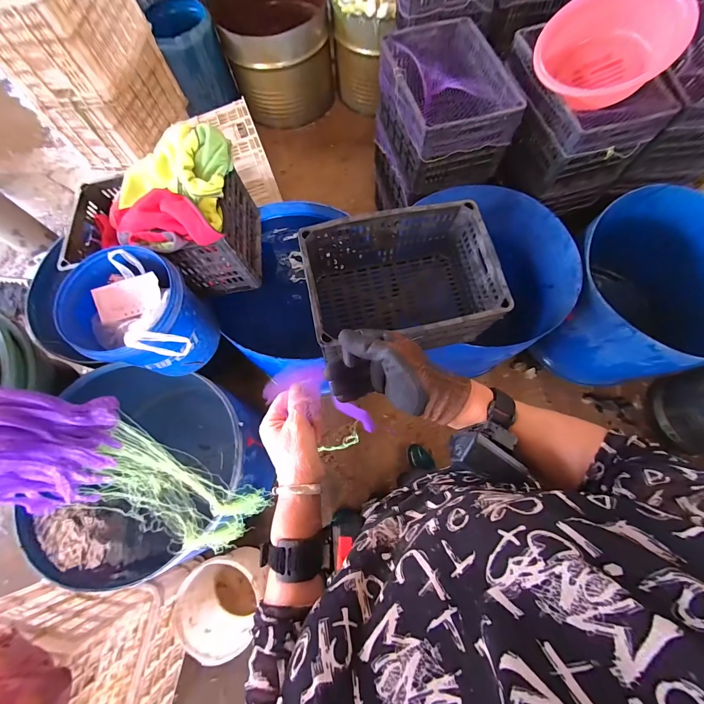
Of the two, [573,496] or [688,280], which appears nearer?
[573,496]

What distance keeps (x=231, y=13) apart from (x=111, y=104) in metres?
1.019

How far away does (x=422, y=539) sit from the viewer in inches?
8.85

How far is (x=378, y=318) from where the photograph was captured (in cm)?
89.1

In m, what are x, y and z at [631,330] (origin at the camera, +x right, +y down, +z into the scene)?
(0.810, -0.063, 0.926)

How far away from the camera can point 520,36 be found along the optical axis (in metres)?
0.953

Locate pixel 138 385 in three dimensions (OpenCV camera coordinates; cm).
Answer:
(-71.3, 11.1, 107.0)

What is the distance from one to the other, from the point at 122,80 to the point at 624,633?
1.840 meters

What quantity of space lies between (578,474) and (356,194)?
1870mm

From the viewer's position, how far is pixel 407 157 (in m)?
1.050

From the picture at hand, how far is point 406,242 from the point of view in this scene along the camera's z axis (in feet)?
2.828

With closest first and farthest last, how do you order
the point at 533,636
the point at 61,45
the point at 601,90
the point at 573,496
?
the point at 533,636
the point at 573,496
the point at 601,90
the point at 61,45

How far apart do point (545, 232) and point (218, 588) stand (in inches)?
64.29

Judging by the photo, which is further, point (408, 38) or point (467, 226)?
point (408, 38)

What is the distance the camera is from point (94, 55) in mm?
1074

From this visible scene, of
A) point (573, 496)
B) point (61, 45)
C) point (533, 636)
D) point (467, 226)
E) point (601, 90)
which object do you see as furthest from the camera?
point (61, 45)

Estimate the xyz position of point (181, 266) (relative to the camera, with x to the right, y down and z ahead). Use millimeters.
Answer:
(-445, -224, 835)

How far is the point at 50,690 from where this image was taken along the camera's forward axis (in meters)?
0.578

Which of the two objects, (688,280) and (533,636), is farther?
(688,280)

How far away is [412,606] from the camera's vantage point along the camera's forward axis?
0.194 meters

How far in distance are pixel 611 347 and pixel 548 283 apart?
275 millimetres

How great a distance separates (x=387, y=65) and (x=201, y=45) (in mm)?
1066

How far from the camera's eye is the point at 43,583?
2.796 feet
